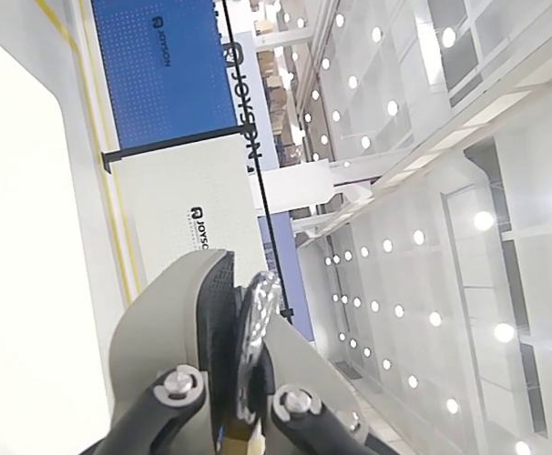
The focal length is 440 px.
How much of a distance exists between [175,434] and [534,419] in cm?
613.6

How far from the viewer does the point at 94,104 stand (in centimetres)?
328.9

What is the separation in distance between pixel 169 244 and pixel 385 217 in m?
5.07

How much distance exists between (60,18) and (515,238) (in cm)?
490.5

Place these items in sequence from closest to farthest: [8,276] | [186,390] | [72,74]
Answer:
[186,390], [8,276], [72,74]

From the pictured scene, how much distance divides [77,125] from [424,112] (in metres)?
4.41

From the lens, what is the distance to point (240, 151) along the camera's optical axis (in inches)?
129.94

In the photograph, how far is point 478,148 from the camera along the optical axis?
18.627ft

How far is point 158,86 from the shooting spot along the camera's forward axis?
3.31m

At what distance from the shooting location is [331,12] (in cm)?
724.4

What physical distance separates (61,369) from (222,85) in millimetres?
3036

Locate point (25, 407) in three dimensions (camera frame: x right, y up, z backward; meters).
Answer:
(-0.293, -0.207, -0.462)

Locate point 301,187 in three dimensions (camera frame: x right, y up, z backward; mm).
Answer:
(348, 554, -6300)

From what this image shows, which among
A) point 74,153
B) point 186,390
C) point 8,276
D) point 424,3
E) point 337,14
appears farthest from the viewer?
point 337,14

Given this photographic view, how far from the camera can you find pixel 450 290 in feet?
20.19

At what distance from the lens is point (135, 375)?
0.310 ft

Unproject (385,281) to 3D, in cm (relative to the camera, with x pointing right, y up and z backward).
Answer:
(188.5, -93.4, -754.5)

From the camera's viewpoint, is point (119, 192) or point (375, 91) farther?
point (375, 91)

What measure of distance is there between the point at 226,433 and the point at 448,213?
652.1cm

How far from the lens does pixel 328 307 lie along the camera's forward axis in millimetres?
7889

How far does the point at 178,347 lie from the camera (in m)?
0.09

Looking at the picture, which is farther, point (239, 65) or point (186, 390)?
point (239, 65)

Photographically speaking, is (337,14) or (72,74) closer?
(72,74)
